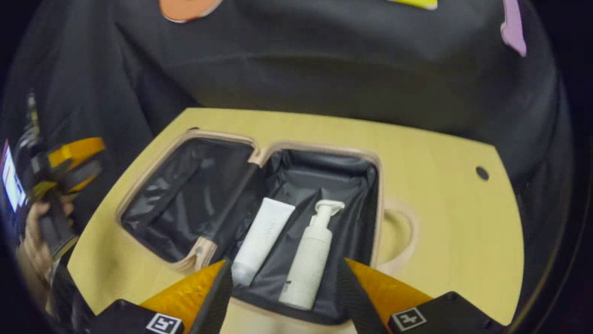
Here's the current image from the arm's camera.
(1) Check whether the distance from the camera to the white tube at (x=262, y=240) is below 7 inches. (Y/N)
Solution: N
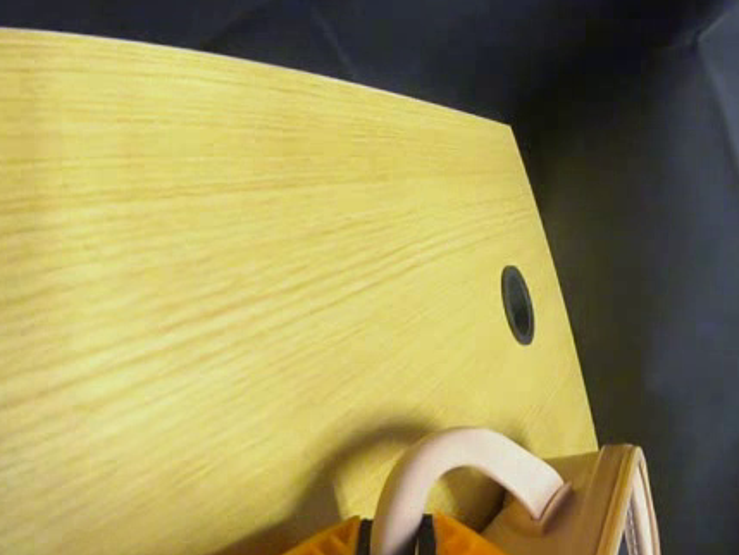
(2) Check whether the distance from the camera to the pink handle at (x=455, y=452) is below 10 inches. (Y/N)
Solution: Y
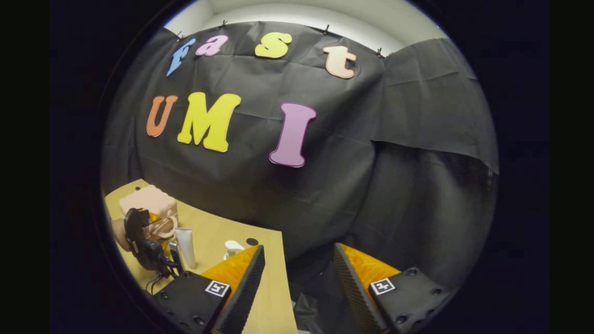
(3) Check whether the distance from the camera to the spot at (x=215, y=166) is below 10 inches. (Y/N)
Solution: N
